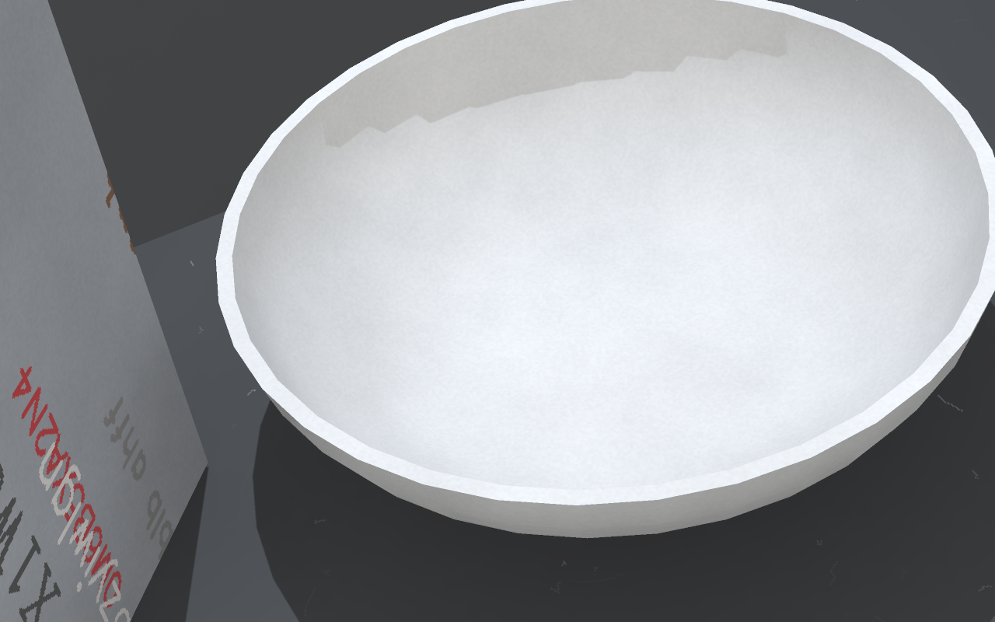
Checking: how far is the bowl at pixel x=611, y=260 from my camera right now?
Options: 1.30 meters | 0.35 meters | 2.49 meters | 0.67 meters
0.35 meters
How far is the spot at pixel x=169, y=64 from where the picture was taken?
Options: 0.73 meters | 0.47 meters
0.73 meters
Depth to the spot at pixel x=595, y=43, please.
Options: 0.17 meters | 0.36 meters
0.36 meters
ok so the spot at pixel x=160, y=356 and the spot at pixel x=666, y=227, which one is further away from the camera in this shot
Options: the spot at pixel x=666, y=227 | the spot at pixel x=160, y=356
the spot at pixel x=666, y=227
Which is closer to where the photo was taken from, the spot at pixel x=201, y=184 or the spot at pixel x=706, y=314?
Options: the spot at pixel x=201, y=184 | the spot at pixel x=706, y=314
the spot at pixel x=706, y=314
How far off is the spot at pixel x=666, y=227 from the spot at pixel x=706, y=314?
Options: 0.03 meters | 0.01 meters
0.03 meters
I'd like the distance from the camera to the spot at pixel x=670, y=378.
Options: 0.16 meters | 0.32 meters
0.32 meters
